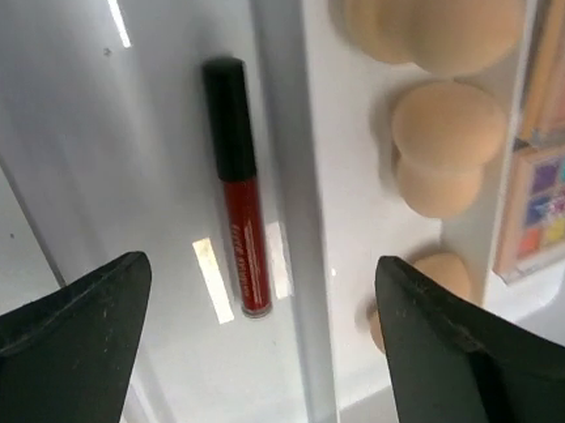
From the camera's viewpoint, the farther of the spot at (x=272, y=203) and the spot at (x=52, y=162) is the spot at (x=272, y=203).
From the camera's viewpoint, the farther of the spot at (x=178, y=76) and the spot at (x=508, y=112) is the spot at (x=508, y=112).
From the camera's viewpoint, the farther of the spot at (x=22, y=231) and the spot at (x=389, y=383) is the spot at (x=389, y=383).
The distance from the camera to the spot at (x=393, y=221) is 22.7 cm.
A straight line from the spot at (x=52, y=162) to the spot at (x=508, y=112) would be 15.4 cm long.
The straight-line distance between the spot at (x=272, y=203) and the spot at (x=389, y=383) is 15.9 cm.
